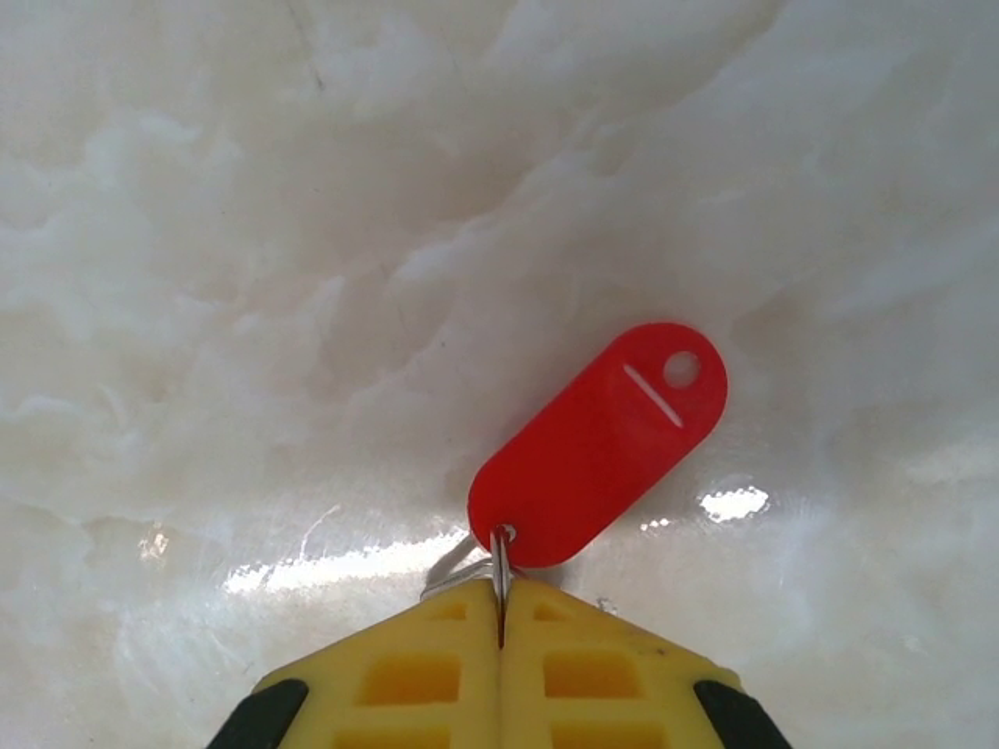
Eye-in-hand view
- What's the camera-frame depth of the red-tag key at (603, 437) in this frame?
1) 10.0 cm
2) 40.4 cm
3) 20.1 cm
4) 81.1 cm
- 1
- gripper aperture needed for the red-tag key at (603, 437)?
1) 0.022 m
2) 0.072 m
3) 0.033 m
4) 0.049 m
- 1
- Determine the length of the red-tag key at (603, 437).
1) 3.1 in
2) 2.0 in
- 2
